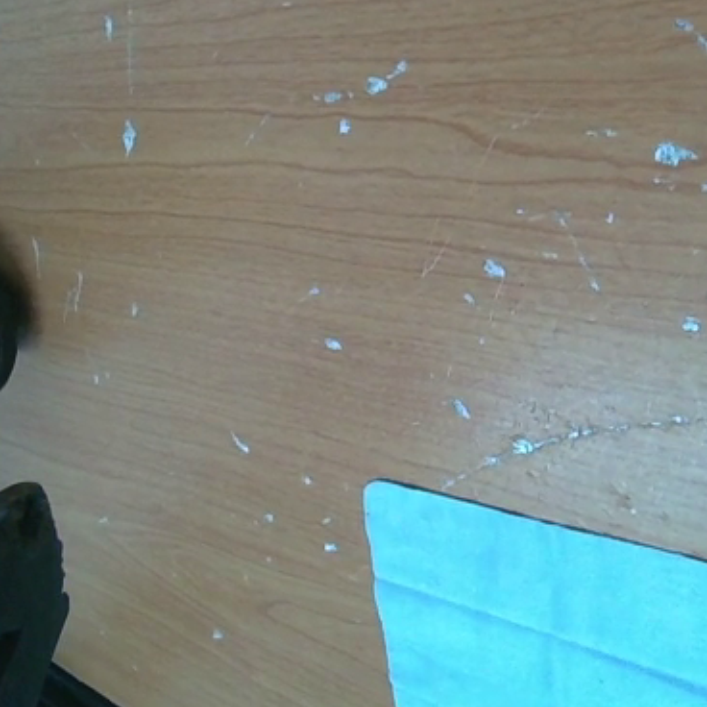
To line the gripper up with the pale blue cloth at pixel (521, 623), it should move 3.0cm to the right and 13.4cm down.
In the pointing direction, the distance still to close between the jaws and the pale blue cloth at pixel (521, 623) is 8.5cm.
